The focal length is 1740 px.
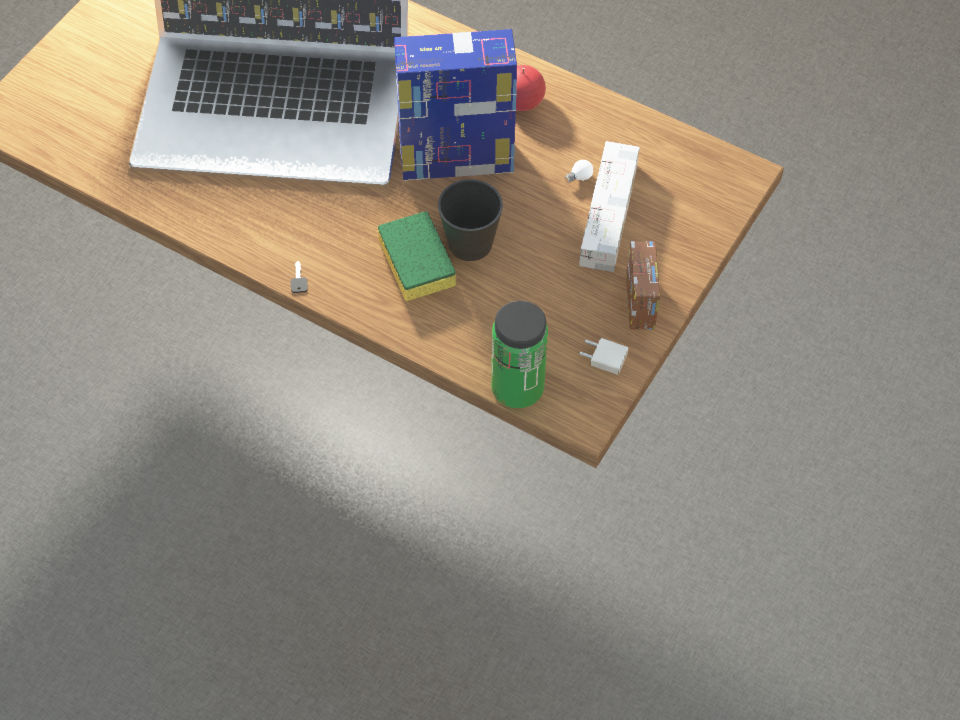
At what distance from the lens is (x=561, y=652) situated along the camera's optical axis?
2.941 meters

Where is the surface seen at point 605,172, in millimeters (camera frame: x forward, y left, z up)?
(2255, -162, 243)

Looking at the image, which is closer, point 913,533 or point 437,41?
point 437,41

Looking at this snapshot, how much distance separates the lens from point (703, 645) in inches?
116.11

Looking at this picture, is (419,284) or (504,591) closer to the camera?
(419,284)

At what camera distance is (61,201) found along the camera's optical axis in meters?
3.451

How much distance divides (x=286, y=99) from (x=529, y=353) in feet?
1.925

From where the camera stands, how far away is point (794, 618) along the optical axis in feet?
9.766

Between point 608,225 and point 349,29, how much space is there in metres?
0.473

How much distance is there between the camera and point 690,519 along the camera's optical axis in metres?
3.078

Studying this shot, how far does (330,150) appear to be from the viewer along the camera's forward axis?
2.307m

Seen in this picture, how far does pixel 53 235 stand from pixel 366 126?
1.276 m

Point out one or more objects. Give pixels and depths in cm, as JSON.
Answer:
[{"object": "cup", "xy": [470, 217], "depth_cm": 224.1}, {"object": "box", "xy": [642, 285], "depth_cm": 211.7}]

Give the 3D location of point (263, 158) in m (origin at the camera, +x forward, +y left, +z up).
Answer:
(2.300, 0.286, 0.266)

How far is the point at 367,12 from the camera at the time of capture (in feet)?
7.732

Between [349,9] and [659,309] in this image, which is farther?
[349,9]

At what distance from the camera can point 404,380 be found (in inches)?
127.19

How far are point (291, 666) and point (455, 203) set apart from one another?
41.20 inches
